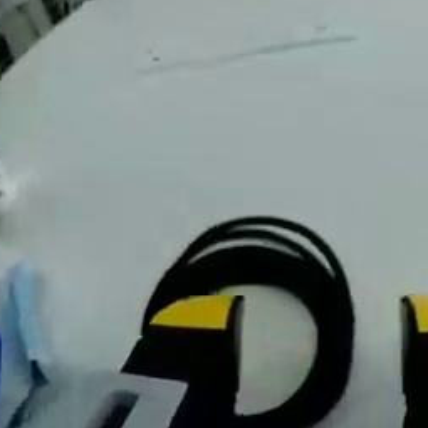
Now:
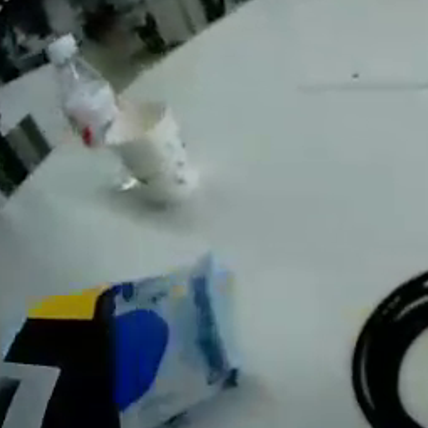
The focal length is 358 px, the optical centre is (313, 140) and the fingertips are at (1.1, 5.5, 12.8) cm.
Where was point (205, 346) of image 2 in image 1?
[18, 350]
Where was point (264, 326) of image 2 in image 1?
[74, 321]
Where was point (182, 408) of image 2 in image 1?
[14, 410]
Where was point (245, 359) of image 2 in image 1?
[57, 354]
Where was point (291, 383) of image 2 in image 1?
[93, 369]
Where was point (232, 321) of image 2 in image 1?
[43, 322]
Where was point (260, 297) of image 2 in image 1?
[66, 295]
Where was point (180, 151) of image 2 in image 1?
out of view
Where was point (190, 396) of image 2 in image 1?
[15, 399]
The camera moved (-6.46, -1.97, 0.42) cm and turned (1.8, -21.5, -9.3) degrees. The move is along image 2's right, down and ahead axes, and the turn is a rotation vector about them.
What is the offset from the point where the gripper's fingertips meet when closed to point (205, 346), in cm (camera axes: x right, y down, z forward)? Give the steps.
Match in image 1: (18, 350)
Lens distortion: too large to triangulate
Depth by eye: about 16.8 cm
Right of the camera: about -6.0 cm
Down from the camera: about 11.5 cm
From the fingertips = (right, down, depth) - fingertips = (-6.0, 11.5, 16.8) - (1.1, 5.5, 12.8) = (-7.1, 6.0, 4.0) cm
Between the fingers? no
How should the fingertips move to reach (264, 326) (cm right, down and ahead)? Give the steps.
Match in image 1: (74, 321)
Lens distortion: too large to triangulate
Depth by eye: about 19.4 cm
Right of the camera: about -3.0 cm
Down from the camera: about 11.3 cm
From the fingertips = (right, down, depth) - fingertips = (-3.0, 11.3, 19.4) - (1.1, 5.5, 12.8) = (-4.1, 5.8, 6.6) cm
Between the fingers? no
